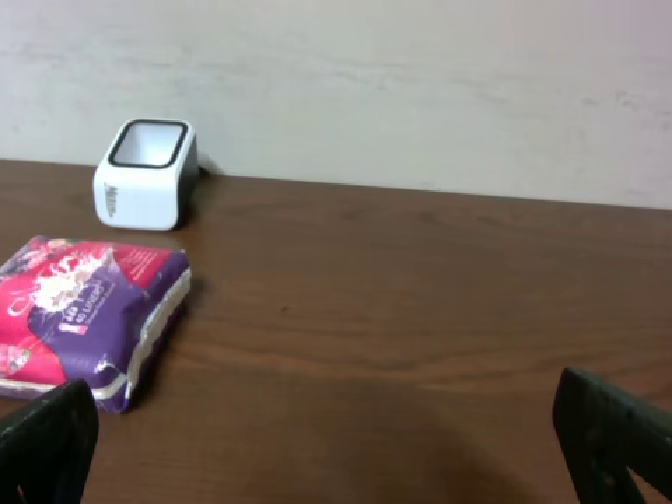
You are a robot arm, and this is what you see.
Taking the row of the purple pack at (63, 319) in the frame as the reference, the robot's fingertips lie below it.
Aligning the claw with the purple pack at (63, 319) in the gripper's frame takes 156 mm left and 83 mm down.
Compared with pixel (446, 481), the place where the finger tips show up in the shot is higher.
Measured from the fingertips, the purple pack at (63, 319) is 239 mm away.
